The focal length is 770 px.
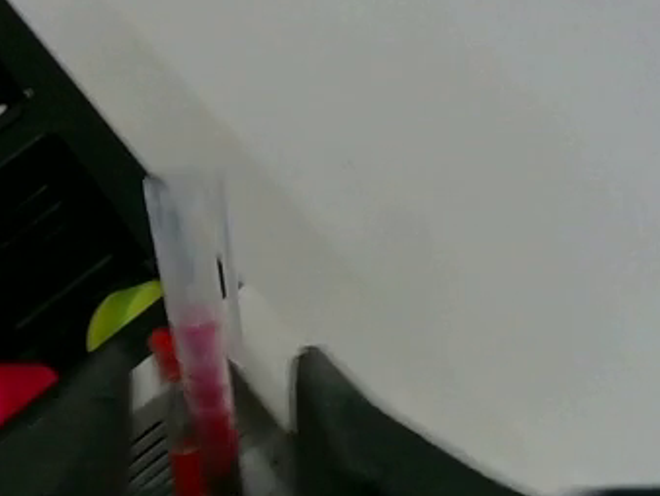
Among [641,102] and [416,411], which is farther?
[641,102]

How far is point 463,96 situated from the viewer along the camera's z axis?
38.4cm

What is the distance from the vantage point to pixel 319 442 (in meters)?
0.111

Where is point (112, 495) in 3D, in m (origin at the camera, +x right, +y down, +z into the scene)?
(-0.032, 0.037, 0.110)

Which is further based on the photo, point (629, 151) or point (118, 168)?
point (629, 151)

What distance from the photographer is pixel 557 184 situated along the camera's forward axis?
1.181 ft

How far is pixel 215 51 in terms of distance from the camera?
1.350 ft

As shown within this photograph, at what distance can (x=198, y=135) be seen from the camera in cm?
39.0

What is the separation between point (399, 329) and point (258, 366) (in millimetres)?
144

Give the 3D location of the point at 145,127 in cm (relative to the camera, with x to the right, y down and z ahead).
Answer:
(-9.7, -6.3, 39.6)

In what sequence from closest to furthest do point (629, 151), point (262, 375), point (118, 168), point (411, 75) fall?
1. point (262, 375)
2. point (118, 168)
3. point (629, 151)
4. point (411, 75)

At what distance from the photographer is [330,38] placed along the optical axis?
40.7cm

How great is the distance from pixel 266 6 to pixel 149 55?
70 mm

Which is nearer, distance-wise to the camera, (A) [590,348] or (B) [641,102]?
(A) [590,348]

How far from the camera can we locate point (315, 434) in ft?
0.381

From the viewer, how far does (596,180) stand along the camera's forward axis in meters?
0.359

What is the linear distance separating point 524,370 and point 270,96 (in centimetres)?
18.2

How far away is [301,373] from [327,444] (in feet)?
0.099

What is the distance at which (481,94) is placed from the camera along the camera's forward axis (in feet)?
1.260

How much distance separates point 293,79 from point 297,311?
0.418 ft

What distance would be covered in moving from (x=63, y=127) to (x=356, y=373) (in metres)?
0.161

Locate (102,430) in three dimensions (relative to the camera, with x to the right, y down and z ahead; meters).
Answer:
(-0.031, 0.025, 0.101)

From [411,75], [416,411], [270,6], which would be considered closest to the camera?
[416,411]
